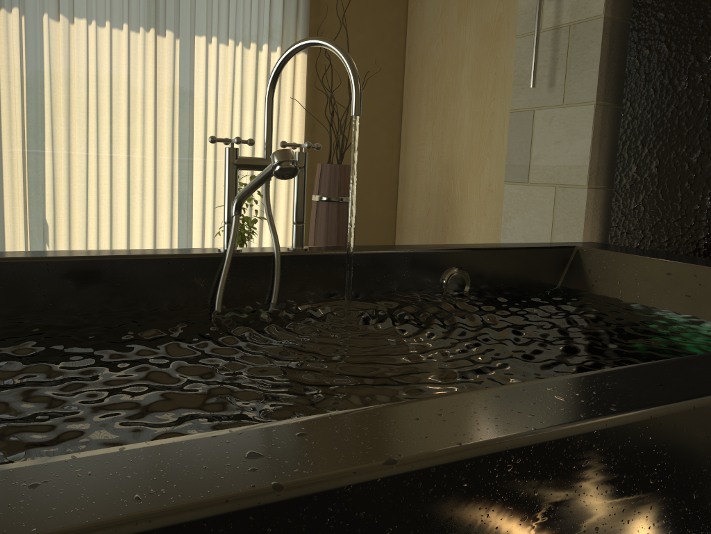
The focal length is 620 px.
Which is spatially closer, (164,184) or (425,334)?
(425,334)

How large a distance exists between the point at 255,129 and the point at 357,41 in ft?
2.91

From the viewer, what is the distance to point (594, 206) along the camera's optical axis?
2.35 m

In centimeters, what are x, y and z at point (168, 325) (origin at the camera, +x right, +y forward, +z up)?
(-35, 114, -12)

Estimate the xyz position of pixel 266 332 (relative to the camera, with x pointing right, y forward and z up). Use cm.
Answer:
(-17, 114, -14)

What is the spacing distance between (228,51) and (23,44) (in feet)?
3.32

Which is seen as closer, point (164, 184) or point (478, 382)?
point (478, 382)

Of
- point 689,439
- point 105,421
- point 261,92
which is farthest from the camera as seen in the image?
point 261,92

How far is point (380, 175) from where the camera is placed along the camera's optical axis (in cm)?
402

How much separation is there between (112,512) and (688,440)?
0.47 metres

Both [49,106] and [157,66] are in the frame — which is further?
[157,66]

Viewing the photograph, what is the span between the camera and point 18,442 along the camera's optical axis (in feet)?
2.12

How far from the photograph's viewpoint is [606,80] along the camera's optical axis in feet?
7.50

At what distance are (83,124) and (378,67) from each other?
1795 mm

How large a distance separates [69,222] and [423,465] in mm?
3152

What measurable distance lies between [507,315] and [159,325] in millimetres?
738

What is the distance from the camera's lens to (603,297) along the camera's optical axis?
5.34 ft

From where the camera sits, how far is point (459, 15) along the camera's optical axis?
348 cm

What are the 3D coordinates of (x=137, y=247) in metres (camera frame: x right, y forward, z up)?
(-1.18, 3.34, 0.06)

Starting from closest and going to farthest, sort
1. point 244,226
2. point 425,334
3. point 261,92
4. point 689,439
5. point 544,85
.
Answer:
point 689,439, point 425,334, point 544,85, point 244,226, point 261,92

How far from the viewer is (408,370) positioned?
953 mm

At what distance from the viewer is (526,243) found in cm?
183

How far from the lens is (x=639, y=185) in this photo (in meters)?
2.14
